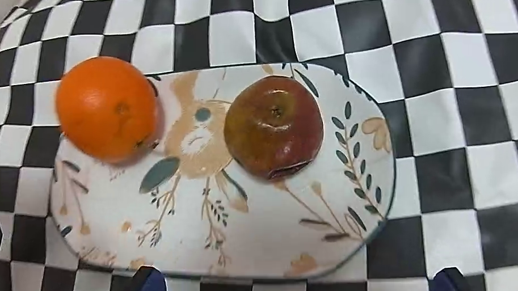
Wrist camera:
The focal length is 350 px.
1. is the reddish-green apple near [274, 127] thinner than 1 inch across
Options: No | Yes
No
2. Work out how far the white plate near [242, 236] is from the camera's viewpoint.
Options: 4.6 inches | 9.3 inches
9.3 inches
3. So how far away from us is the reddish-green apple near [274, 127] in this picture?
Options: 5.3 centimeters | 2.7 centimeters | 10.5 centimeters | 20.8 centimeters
20.8 centimeters
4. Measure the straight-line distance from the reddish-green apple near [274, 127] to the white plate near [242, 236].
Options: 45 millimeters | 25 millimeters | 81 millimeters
81 millimeters
